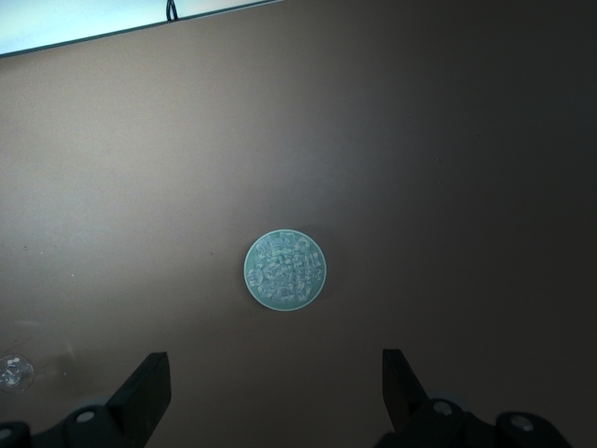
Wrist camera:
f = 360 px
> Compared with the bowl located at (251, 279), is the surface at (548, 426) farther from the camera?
No.
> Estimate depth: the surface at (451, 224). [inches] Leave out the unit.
25
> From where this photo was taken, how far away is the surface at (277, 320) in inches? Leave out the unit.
25
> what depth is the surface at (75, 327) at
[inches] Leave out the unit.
25
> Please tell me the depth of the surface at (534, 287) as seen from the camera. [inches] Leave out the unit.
25
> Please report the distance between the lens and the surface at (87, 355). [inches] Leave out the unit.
25
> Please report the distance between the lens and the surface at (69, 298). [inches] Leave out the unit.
25
